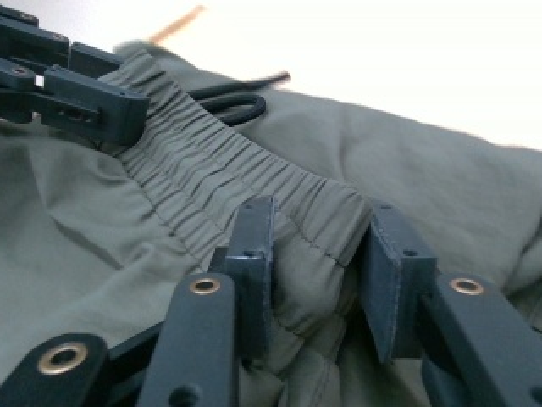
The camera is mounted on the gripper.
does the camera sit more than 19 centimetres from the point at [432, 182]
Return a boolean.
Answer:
False
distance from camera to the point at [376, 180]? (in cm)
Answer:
14.9 centimetres
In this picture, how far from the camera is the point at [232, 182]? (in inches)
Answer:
5.4 inches
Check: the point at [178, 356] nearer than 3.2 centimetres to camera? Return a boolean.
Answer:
False
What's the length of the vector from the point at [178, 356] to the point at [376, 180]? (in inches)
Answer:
4.6 inches
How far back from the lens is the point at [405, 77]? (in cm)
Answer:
22.6 centimetres
